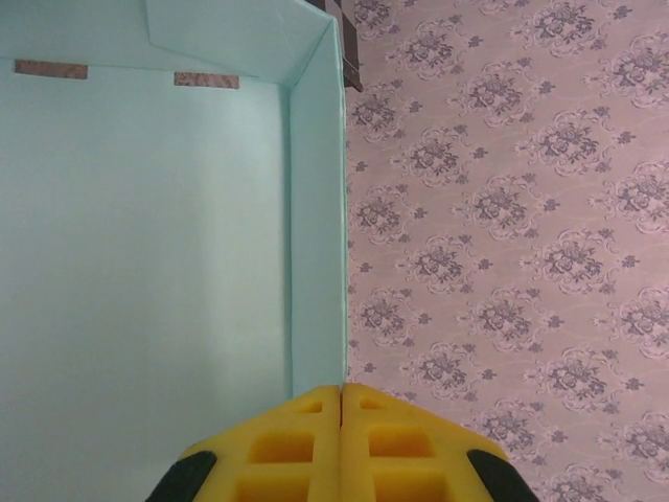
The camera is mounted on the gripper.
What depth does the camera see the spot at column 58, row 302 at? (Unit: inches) 5.0 in
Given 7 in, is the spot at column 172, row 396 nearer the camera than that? yes
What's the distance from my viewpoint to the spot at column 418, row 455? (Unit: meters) 0.072 m
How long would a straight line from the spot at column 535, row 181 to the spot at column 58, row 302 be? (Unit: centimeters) 40.2 cm
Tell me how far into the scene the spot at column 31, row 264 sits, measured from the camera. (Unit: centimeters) 12.6 cm
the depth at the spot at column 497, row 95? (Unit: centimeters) 41.0 cm
